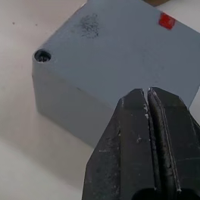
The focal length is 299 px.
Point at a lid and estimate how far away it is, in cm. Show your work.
Location: (129, 45)
Edge pixels: (66, 20), (195, 94)
Apparent span = √((195 − 66)² + (94 − 20)²) = 149 px
Actual span ≈ 7.5 cm
Distance = focal length × actual span ÷ apparent span = 299 × 7.5 ÷ 149 = 15.1 cm
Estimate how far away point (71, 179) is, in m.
0.165
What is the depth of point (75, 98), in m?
0.142
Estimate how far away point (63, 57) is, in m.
0.141
